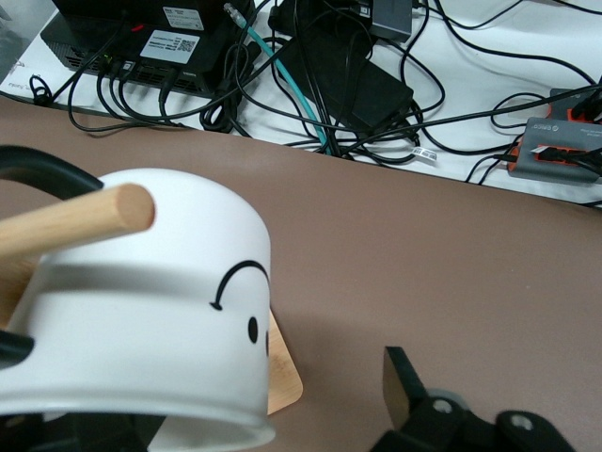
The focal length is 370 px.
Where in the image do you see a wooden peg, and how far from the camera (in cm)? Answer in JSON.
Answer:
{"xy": [80, 223], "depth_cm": 6.9}

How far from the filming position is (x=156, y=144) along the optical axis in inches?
18.97

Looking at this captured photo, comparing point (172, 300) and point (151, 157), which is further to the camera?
point (151, 157)

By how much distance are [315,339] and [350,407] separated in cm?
7.2

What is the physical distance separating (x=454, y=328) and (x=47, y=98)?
0.625 m

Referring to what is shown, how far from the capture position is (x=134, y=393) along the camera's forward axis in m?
0.088

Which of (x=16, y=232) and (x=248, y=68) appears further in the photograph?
(x=248, y=68)

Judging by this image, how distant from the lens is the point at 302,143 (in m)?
0.481

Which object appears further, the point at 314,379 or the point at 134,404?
the point at 314,379

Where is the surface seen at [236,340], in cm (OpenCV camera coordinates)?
(-2.1, 3.4, 11.1)

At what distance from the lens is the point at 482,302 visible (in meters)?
0.384

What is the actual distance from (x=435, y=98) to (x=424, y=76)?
0.135 ft

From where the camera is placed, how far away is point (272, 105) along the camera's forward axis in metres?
0.513

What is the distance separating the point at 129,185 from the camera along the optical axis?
68 mm

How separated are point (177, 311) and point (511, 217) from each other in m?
0.421

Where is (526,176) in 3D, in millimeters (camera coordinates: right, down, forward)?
(272, -65, 442)

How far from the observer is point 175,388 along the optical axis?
92 mm

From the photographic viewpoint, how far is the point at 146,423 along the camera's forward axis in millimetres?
118
